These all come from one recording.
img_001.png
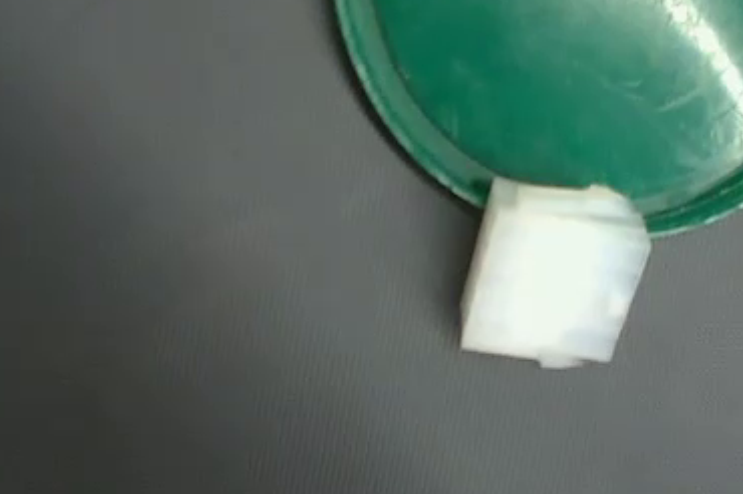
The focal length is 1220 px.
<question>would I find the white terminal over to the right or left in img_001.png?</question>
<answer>right</answer>
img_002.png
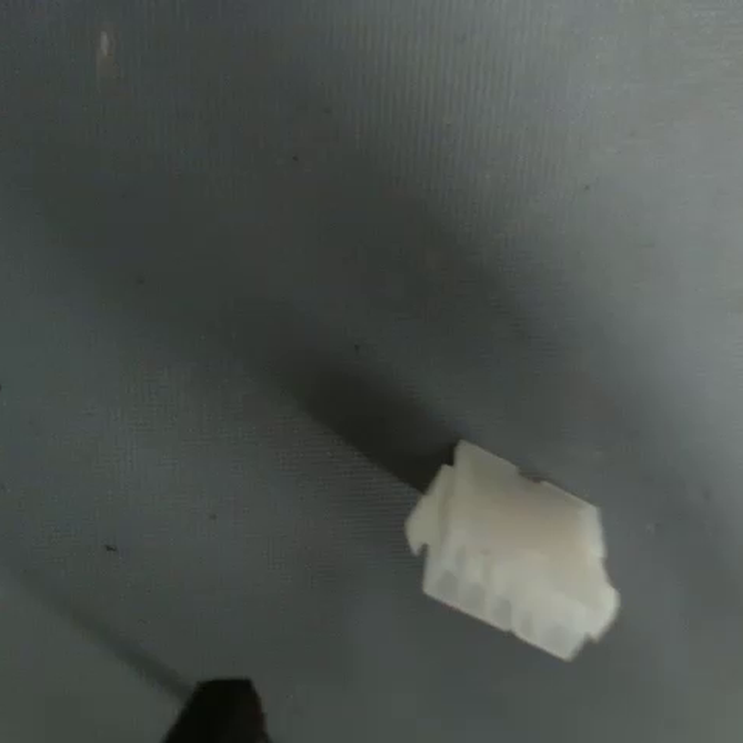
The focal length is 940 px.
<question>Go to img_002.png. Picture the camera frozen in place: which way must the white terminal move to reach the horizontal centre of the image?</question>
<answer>left</answer>
